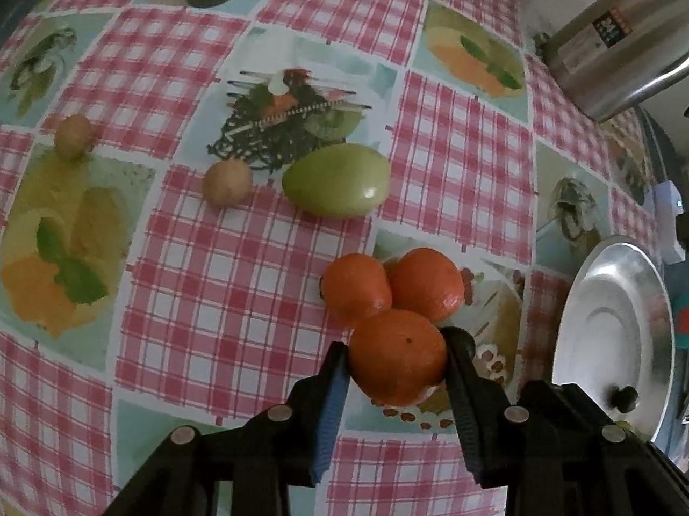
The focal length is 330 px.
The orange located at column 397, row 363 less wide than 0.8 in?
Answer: No
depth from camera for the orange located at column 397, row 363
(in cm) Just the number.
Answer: 10.4
